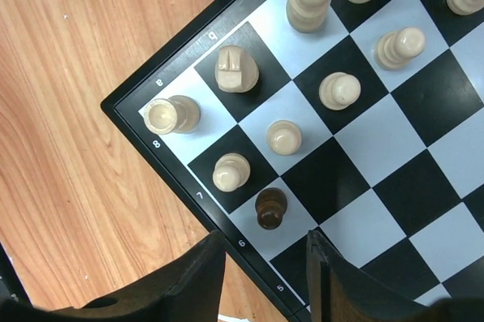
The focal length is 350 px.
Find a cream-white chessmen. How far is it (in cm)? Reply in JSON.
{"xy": [171, 113], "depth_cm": 13.2}
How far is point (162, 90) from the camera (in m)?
0.157
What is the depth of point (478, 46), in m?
0.152
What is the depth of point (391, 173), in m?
0.166
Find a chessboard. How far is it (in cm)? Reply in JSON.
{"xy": [455, 178], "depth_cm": 16.7}
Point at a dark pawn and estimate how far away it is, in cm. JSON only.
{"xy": [271, 200], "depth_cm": 15.4}
